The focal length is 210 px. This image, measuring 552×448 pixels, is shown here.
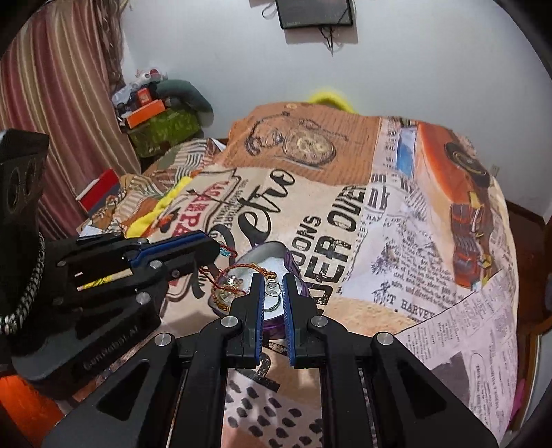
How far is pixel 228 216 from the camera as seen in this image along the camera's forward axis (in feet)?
0.996

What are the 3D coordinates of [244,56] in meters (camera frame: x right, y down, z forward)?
(-0.158, -1.110, 1.036)

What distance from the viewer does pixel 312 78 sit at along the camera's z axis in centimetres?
101.9

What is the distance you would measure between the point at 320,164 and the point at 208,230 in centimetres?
28.9

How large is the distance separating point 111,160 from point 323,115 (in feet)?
5.443

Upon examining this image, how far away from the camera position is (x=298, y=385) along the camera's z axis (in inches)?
5.32

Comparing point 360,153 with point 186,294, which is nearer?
point 186,294

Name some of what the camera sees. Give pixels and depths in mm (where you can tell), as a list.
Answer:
- heart-shaped tin [276,253]: 225 mm
- red-and-gold cord bracelet [238,276]

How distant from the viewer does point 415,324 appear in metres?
0.158

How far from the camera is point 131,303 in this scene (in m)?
0.077

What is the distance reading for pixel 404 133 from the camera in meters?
0.478

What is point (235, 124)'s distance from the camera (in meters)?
0.568

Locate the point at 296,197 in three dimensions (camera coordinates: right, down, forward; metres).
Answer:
(0.043, -0.048, 0.336)

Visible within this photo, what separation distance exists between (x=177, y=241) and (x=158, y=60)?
6.524ft

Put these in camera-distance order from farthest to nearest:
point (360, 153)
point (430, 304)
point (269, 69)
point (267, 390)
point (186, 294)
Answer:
1. point (269, 69)
2. point (360, 153)
3. point (186, 294)
4. point (430, 304)
5. point (267, 390)

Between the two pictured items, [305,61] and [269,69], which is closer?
[305,61]

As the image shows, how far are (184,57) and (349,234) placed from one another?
1.746 meters

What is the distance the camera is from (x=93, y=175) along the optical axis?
124.7 cm
